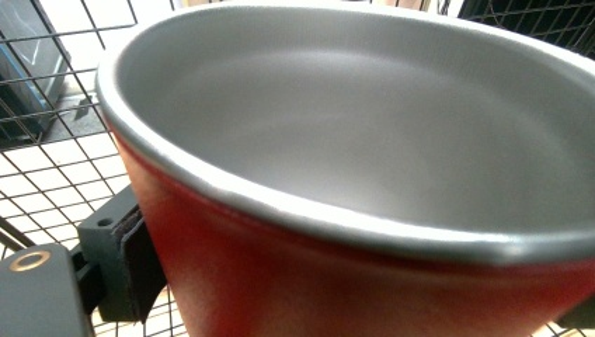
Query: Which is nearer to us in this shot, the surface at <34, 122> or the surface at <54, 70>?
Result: The surface at <34, 122>.
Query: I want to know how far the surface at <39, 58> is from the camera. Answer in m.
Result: 1.2 meters.
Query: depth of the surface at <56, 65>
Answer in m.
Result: 1.4 meters.
